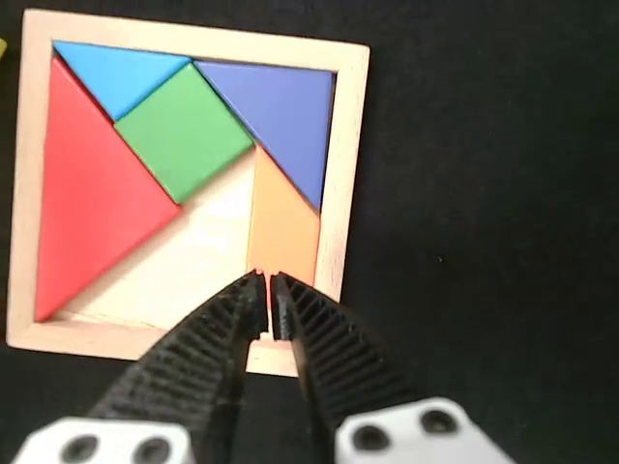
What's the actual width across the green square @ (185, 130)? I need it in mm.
36 mm.
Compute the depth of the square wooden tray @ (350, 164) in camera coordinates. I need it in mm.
159 mm.
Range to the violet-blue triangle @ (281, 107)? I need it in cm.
15.7 cm.
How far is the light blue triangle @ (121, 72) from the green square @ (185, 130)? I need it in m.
0.031 m.
